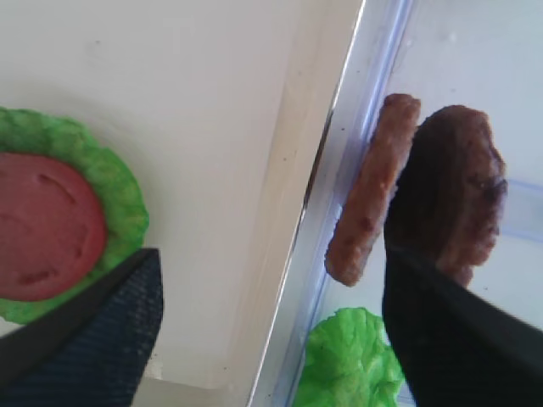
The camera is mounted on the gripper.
Which side of centre would the meat patty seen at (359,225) appear on in a copy of this photo wrongly mirrored left-to-right twice, right or left?
Right

With pixel x increasing to the right, is the image centre's x minus the meat patty's x-coordinate negative or positive?
Negative

